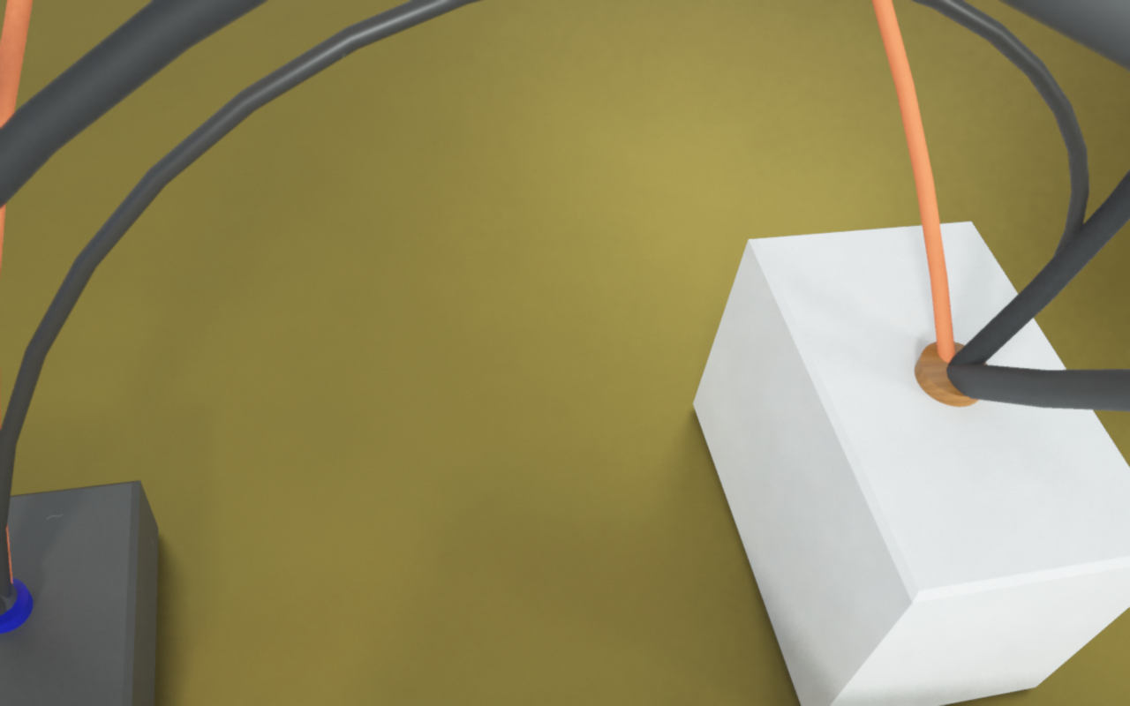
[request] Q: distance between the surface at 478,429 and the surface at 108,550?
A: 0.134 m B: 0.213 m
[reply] A
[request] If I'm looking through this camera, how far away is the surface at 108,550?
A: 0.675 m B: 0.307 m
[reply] B
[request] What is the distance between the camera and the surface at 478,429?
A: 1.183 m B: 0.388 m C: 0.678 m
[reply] B
